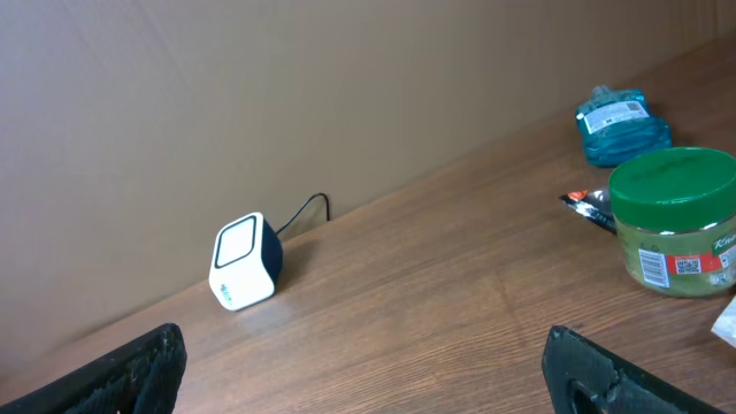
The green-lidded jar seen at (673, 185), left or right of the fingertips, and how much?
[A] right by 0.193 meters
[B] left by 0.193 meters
[A]
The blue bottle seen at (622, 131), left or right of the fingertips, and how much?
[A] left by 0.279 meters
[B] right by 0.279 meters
[B]
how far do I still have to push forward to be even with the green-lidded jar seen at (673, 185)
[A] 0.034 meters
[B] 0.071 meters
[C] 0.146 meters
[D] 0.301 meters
[C]
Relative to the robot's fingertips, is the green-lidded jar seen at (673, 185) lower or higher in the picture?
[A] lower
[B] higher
[B]
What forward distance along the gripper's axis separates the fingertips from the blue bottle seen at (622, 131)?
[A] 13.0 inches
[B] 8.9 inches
[A]
